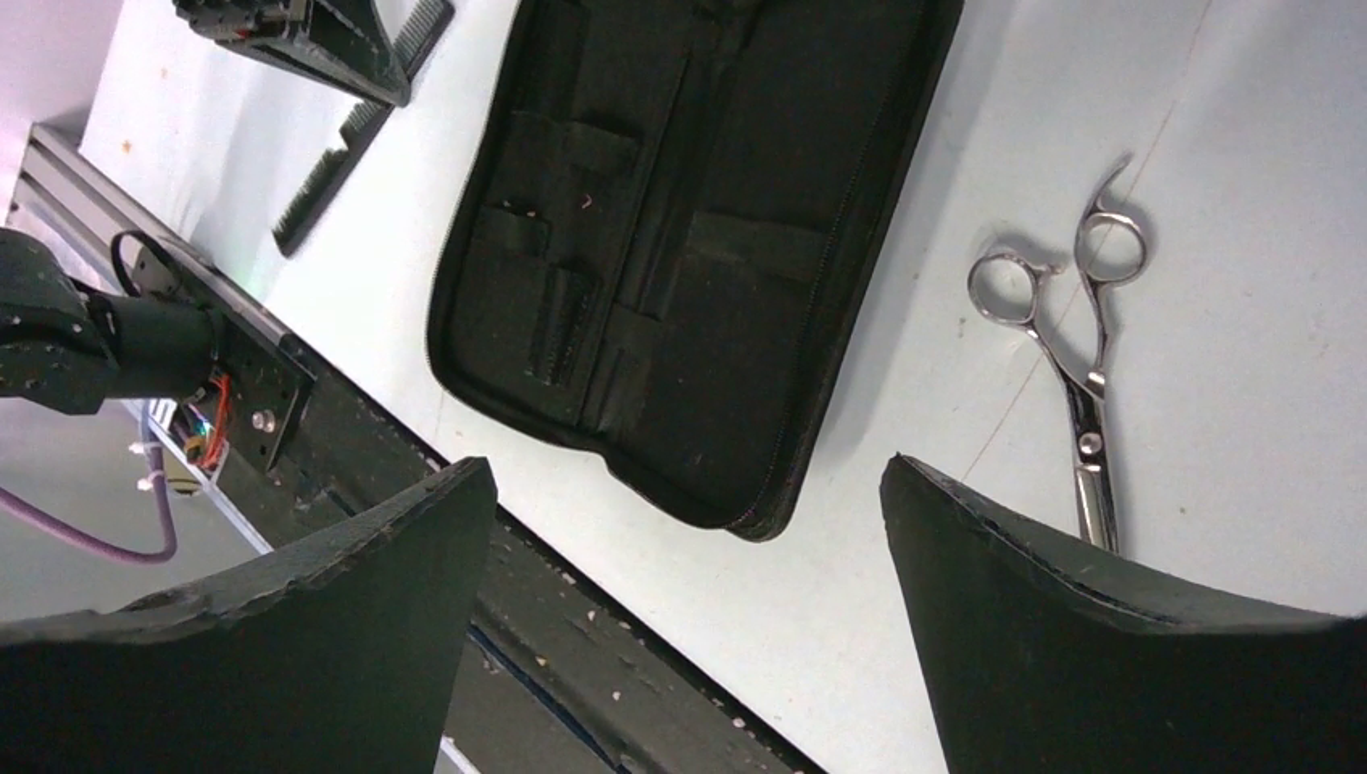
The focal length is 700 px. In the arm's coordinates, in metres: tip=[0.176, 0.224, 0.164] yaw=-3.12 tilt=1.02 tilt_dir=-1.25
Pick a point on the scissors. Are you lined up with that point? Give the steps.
Scissors: at (1084, 391)
Where the gripper would land if lowered vertically: (850, 454)
Error right in the image ≈ 0.085 m
Error up in the image ≈ 0.023 m
Image right, in the arm's axes = (cos(yaw), sin(yaw)) = (cos(-3.12), sin(-3.12)) = (-1.000, -0.022)
Image up, in the arm's axes = (-sin(yaw), cos(yaw)) = (0.022, -1.000)
Move = error right * image right + error up * image up = 0.085 * (-1.000, -0.022) + 0.023 * (0.022, -1.000) = (-0.084, -0.025) m
Goal = tip + move = (0.176, 0.224) + (-0.084, -0.025) = (0.092, 0.199) m
Distance to move = sqrt((-0.084)^2 + (-0.025)^2) = 0.088 m
Lined up (within 0.02 m)? 0.088 >= 0.02, so no
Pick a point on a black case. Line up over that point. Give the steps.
Black case: at (705, 128)
Where the gripper would land if lowered vertically: (850, 454)
Error right in the image ≈ -0.056 m
Error up in the image ≈ 0.141 m
Image right, in the arm's axes = (cos(yaw), sin(yaw)) = (cos(-3.12), sin(-3.12)) = (-1.000, -0.022)
Image up, in the arm's axes = (-sin(yaw), cos(yaw)) = (0.022, -1.000)
Move = error right * image right + error up * image up = -0.056 * (-1.000, -0.022) + 0.141 * (0.022, -1.000) = (0.059, -0.140) m
Goal = tip + move = (0.176, 0.224) + (0.059, -0.140) = (0.235, 0.084) m
Distance to move = sqrt(0.059^2 + (-0.140)^2) = 0.152 m
Already lined up (within 0.02 m)? 0.152 >= 0.02, so no
